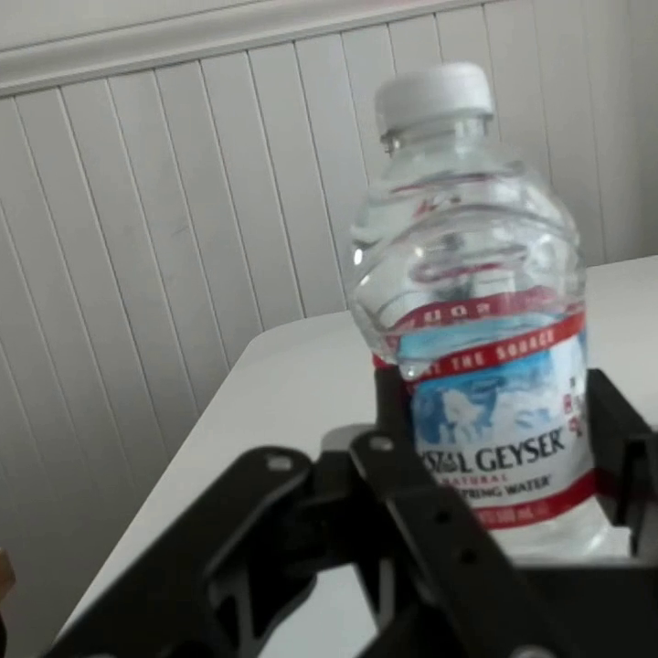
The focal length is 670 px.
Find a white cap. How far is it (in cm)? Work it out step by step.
Location: (437, 92)
Endpoints: (375, 106), (488, 85)
Size in pixels = sqrt((488 - 375)^2 + (106 - 85)^2) = 115 px
Real size ≈ 2.8 cm
Depth = focal length * real size / size in pixels = 670 * 2.8 / 115 = 16.3 cm
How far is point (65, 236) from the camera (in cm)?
124.5
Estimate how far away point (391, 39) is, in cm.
117.5
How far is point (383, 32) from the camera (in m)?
1.172
